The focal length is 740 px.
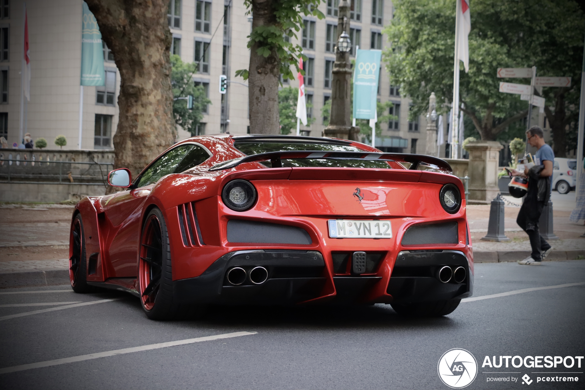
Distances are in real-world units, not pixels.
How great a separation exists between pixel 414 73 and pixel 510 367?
44.3m

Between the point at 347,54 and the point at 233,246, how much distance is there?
17695 mm

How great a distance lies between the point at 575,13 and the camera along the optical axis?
1698 inches

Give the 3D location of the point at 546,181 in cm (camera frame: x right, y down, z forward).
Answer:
(345, -18, 1000)

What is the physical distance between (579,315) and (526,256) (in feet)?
18.6

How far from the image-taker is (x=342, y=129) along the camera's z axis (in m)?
21.0

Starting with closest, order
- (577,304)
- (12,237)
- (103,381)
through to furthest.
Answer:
1. (103,381)
2. (577,304)
3. (12,237)

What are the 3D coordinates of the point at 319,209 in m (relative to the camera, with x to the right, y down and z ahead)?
(0.17, 0.09, 4.54)

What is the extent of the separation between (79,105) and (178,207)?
181 ft

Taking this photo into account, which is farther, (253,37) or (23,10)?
(23,10)

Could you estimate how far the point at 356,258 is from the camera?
454cm

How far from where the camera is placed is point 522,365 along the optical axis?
12.9 ft

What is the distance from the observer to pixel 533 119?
68.6 metres

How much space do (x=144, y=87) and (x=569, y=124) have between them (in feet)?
170

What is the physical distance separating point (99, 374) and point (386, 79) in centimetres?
7558

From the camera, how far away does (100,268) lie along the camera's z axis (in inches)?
243

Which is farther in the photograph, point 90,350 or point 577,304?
point 577,304

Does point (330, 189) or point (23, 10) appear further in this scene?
point (23, 10)

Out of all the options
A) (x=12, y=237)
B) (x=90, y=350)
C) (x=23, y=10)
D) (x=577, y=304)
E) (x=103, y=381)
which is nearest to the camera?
(x=103, y=381)

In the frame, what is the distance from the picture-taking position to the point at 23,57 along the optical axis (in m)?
39.5

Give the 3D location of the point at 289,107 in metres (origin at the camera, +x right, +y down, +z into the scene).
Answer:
(-0.22, -7.40, 61.94)

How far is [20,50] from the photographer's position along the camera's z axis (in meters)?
60.0

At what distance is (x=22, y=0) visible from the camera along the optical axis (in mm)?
61906
